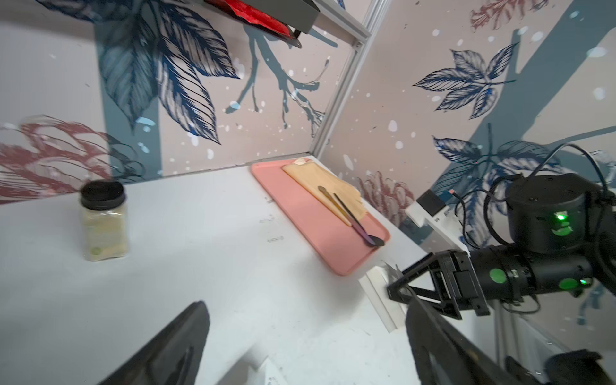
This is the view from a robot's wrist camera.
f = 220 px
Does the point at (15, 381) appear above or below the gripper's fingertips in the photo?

below

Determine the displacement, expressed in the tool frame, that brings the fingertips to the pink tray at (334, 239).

6.9 cm to the right; 25.7 cm down; 35.8 cm forward

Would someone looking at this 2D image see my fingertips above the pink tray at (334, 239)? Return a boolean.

false

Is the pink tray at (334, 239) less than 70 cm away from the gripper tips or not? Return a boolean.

true

